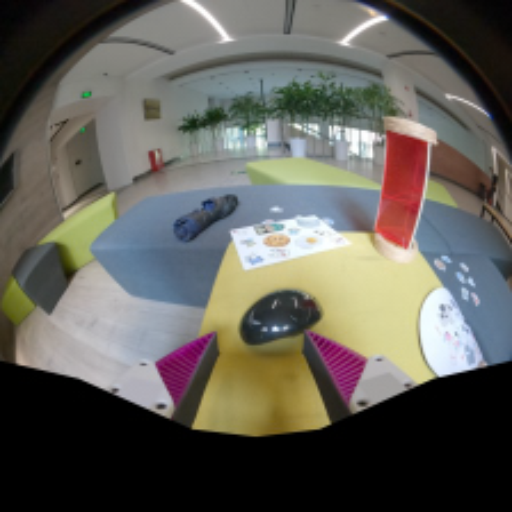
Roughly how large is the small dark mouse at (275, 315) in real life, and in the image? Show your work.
Real span ≈ 9.1 cm
Opposite edges: (240, 325), (315, 304)
Apparent span = √((315 - 240)² + (325 - 304)²) = 78 px
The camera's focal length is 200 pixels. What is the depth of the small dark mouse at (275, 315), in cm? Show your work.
Depth = focal length · real span / apparent span = 200 · 9.1 / 78 = 23.3 cm
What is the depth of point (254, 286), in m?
0.296
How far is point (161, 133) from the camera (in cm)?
432.3
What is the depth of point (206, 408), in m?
0.153
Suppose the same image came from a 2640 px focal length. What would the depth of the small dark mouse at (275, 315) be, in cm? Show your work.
Depth = focal length · real span / apparent span = 2640 · 9.1 / 78 = 308.0 cm
